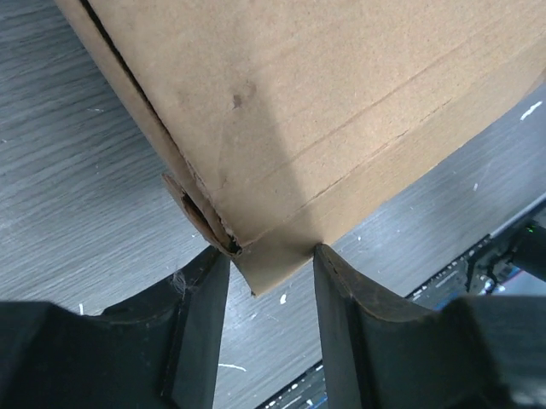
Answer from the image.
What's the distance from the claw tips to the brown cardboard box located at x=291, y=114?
Approximately 66 millimeters.
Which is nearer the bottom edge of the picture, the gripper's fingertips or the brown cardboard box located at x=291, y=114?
The gripper's fingertips.
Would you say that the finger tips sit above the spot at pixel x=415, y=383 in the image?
Yes.
